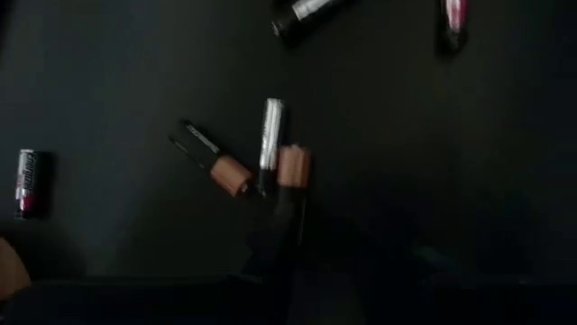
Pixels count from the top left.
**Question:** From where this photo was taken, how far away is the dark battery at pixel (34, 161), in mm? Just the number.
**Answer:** 183

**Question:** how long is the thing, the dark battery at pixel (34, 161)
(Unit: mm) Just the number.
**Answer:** 43

